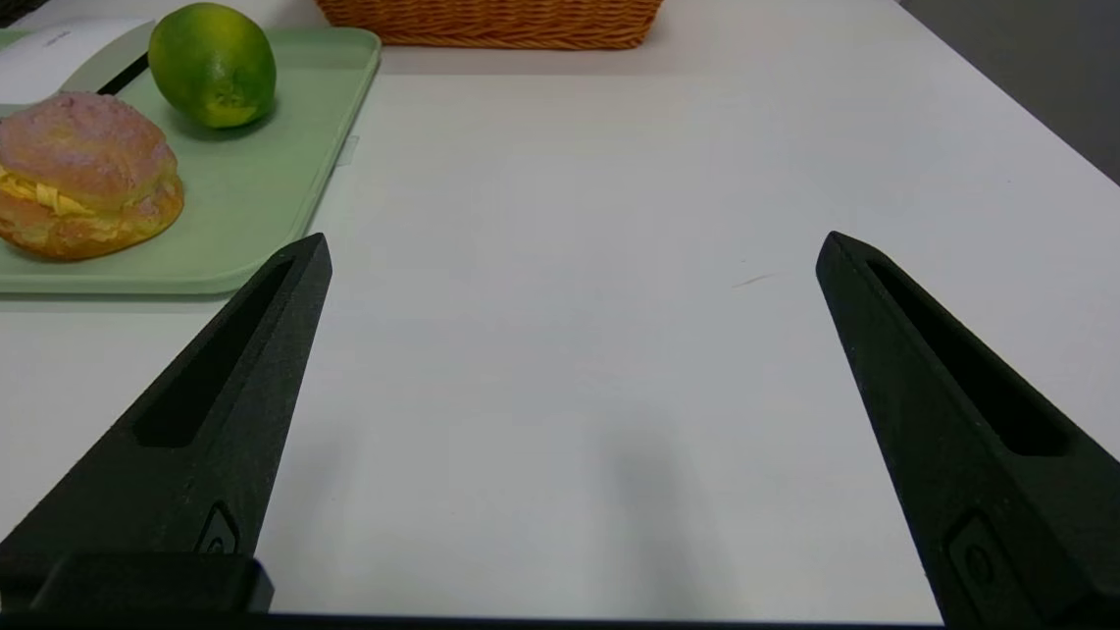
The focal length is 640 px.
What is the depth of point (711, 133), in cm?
35.8
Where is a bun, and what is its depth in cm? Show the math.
Position in the image: (77, 194)
Endpoints: (48, 99), (99, 254)
Size in pixels = √((99 − 48)² + (254 − 99)²) = 163 px
Actual size ≈ 6.8 cm
Depth = focal length × actual size / size in pixels = 640 × 6.8 / 163 = 26.7 cm
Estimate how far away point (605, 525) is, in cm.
19.0
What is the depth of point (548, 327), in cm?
24.9
